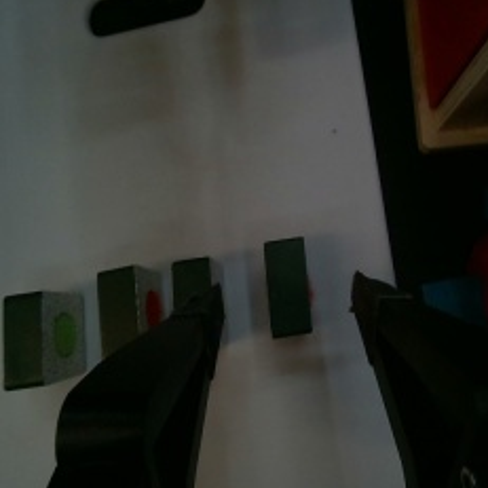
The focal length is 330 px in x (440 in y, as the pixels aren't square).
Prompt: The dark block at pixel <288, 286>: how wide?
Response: roughly 0.8 in

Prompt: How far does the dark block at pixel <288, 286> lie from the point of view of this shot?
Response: roughly 6.7 in

